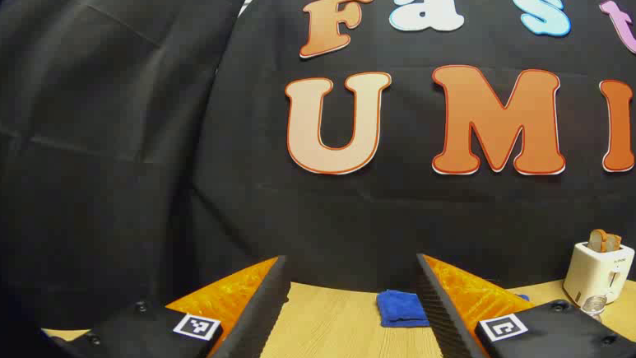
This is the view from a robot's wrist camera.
Let me know the depth of the spot at <490, 324>.
Answer: I'd estimate 6.5 cm.
how far apart the spot at <213, 50> and the spot at <228, 92>
Answer: Straight line: 22.3 cm.
Which of the spot at <558, 202> and the spot at <470, 53> is at the greater distance from the camera?
Answer: Looks like the spot at <470, 53>.
In this photo, does the spot at <228, 92> lie less than 100 cm from the point the shot was taken from? Reply YES or NO.
Answer: YES
How far is the spot at <139, 123> located from the spot at <470, 53>?
Answer: Around 96.9 cm.
what depth is the spot at <213, 50> at
Answer: Close to 84.7 cm.
How far away from the viewer does the spot at <139, 123> sit?
Answer: Somewhere near 61.3 cm.
